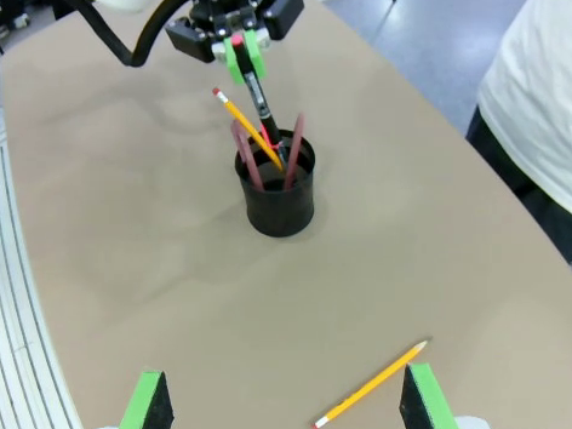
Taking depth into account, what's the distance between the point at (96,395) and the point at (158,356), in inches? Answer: roughly 3 in
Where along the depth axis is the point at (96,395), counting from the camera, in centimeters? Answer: roughly 43 cm
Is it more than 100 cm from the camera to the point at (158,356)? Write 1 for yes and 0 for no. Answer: 0
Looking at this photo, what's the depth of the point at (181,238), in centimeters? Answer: roughly 52 cm
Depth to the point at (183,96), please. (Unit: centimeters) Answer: roughly 65 cm
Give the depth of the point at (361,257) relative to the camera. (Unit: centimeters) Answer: roughly 50 cm
